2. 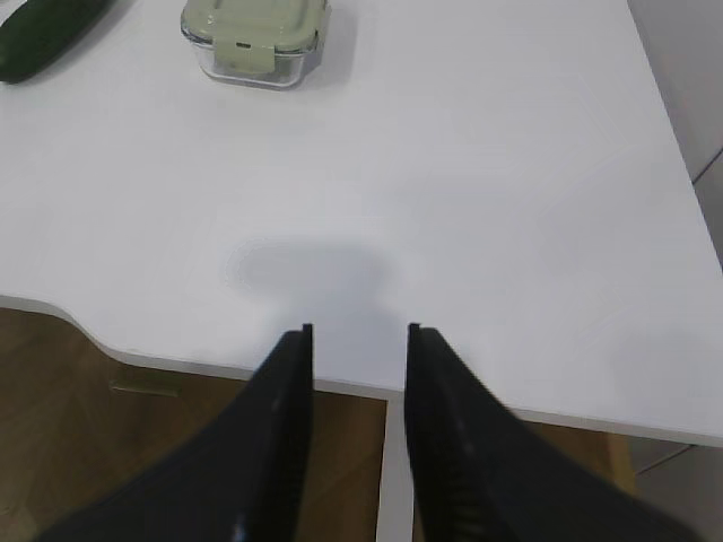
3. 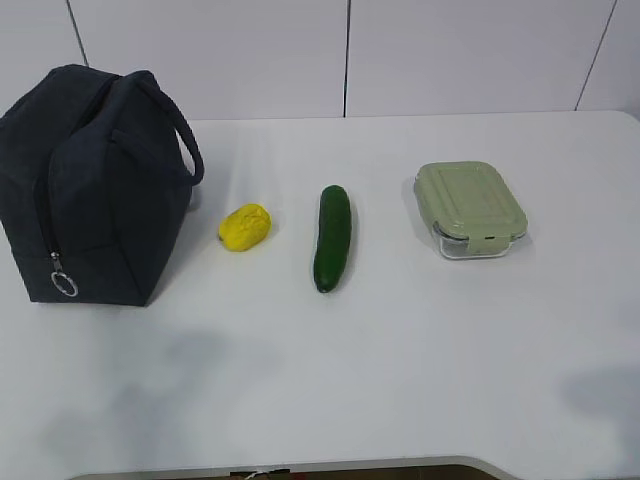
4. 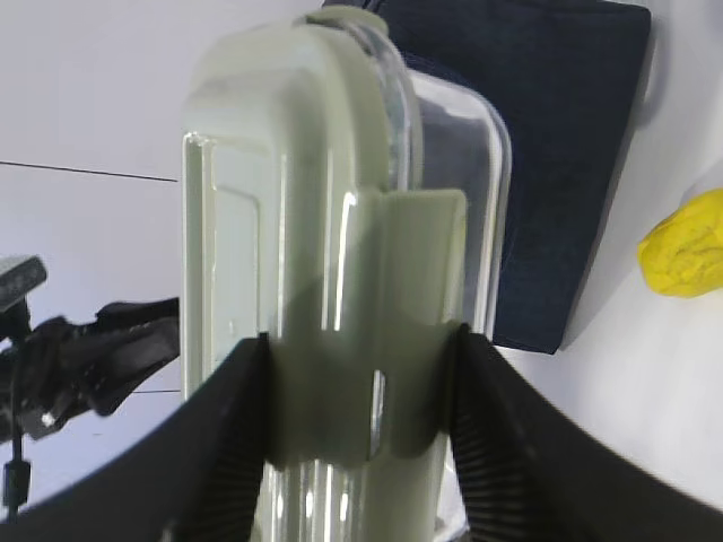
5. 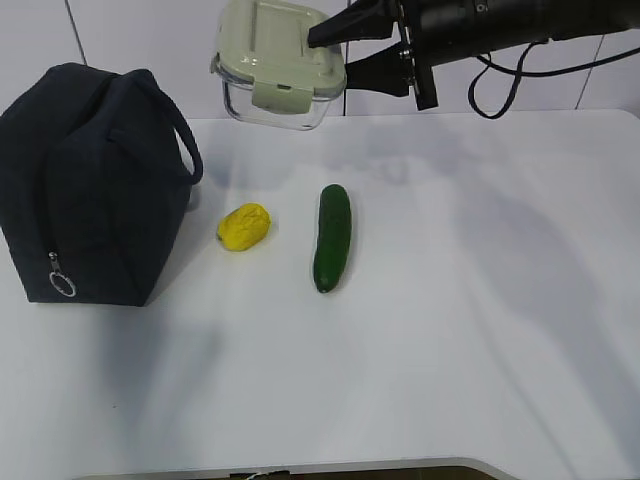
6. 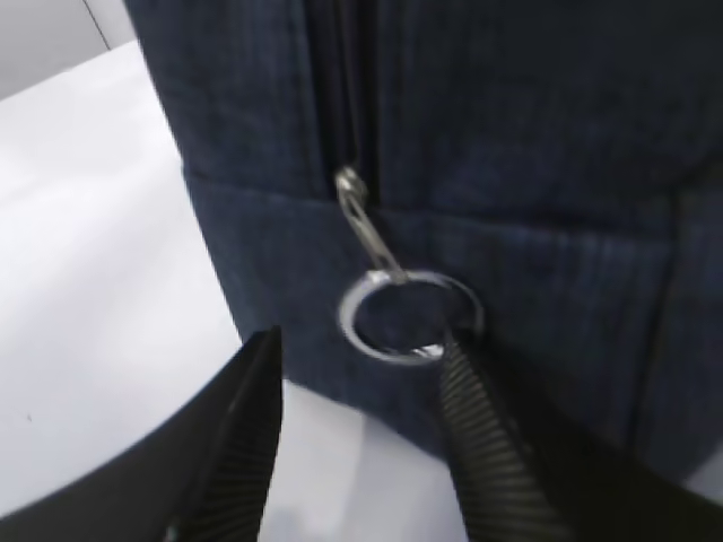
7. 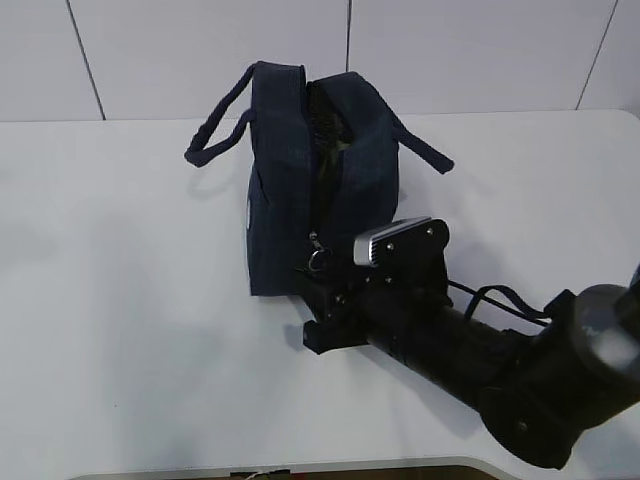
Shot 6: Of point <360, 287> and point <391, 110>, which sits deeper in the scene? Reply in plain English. Point <360, 287>, by depth.
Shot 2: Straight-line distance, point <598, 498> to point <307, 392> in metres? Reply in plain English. Roughly 0.057 meters.
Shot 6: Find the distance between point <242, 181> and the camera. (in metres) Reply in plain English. Roughly 0.117 meters.
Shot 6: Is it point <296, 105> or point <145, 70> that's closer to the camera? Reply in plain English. Point <296, 105> is the nearer one.
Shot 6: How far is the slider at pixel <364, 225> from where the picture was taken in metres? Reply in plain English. Close to 0.107 meters.
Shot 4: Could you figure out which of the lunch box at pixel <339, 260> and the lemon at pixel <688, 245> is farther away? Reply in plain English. Probably the lemon.
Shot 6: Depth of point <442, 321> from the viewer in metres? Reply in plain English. Somewhere near 0.119 meters.
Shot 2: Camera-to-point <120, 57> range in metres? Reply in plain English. 0.445 meters.
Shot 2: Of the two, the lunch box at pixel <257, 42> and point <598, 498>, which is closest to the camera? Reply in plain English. Closer: point <598, 498>
